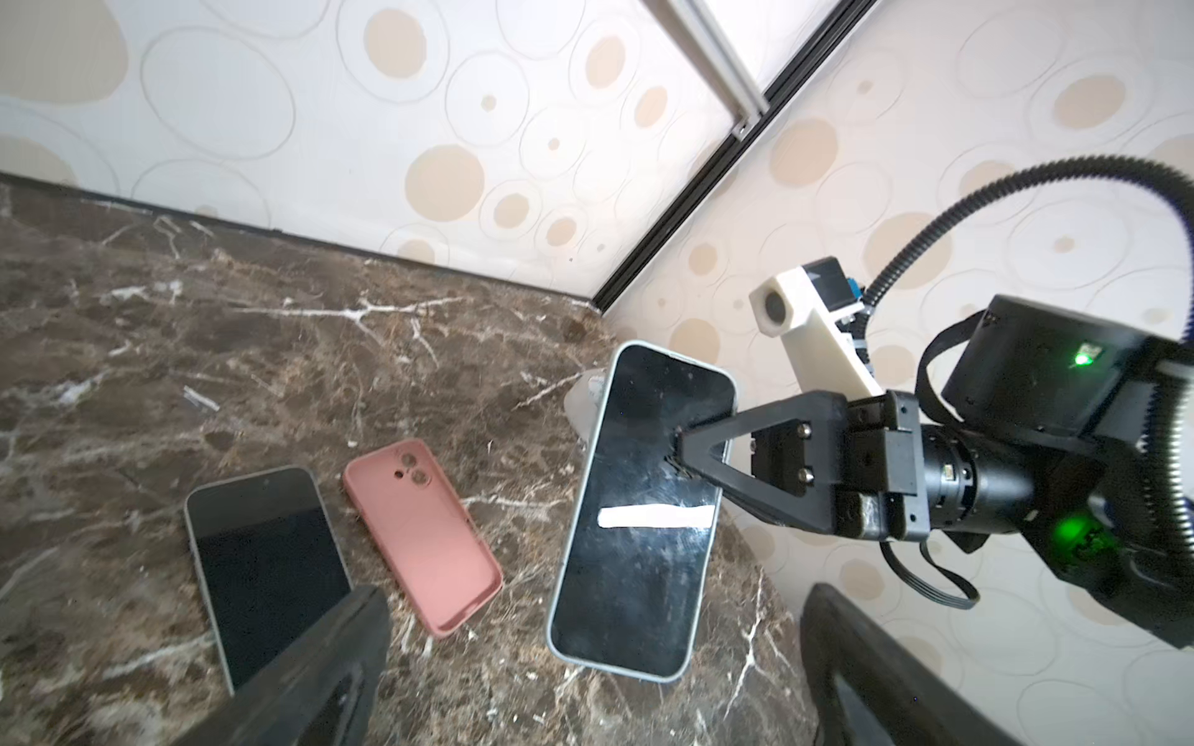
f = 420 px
the pink phone case tip-to-tip length = 15.2 cm
the pink phone case real width = 7.6 cm
the pink phone case depth (from camera) = 34.2 cm
